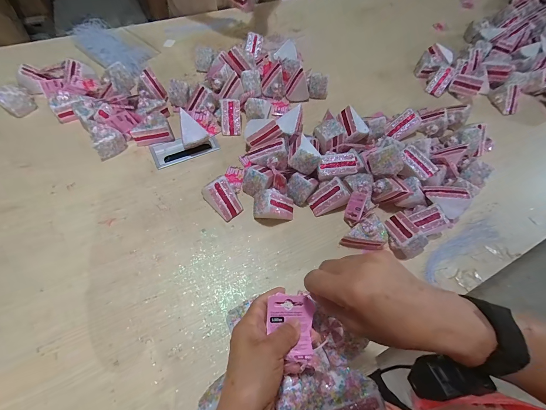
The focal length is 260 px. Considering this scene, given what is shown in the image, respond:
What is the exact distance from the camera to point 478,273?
59.0cm

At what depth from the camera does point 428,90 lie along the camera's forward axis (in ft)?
3.05

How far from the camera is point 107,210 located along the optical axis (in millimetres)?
576

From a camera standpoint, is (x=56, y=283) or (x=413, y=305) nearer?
(x=413, y=305)

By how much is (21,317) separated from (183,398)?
326 millimetres

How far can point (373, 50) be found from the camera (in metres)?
0.97

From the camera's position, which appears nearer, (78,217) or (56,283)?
(56,283)

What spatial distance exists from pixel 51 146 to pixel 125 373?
0.58m

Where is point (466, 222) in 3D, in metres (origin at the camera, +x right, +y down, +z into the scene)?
(0.490, 0.045, 0.647)

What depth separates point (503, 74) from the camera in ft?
3.25

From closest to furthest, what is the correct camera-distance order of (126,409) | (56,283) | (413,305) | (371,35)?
(413,305) < (126,409) < (56,283) < (371,35)

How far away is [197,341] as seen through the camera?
46.4 centimetres

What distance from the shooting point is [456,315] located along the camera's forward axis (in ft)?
0.69

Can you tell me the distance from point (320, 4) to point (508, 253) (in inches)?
49.03

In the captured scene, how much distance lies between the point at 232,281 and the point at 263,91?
1.898 feet

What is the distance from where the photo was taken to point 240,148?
68.6 cm

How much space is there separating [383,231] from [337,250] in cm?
10.6

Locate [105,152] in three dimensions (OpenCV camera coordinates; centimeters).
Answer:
(-41.0, -12.8, 62.4)

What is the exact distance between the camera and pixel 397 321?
0.20m

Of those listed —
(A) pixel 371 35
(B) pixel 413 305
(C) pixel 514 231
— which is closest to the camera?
(B) pixel 413 305

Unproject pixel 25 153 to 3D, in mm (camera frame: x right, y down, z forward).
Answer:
(-620, -130, 640)

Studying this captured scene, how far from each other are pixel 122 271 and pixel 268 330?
1.234ft

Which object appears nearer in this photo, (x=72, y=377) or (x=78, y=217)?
(x=72, y=377)
